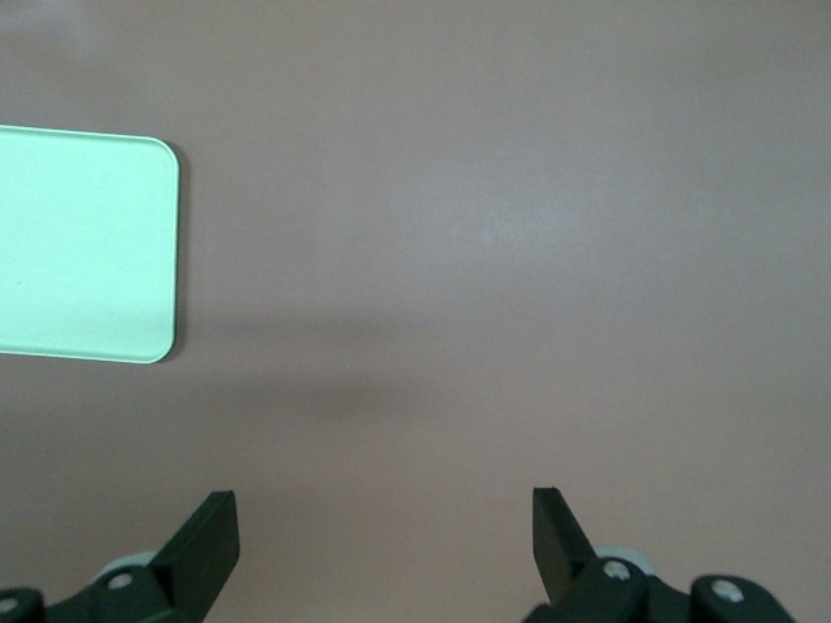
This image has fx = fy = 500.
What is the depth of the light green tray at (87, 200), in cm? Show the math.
True span: about 26.5 cm
Edges: (84, 357), (89, 134)
Apparent span = sqrt((89 - 84)^2 + (357 - 134)^2) = 223 px
Depth = focal length * true span / apparent span = 500 * 26.5 / 223 = 59.4 cm
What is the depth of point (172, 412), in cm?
61.9
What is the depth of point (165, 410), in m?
0.62
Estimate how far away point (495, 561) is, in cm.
63.7
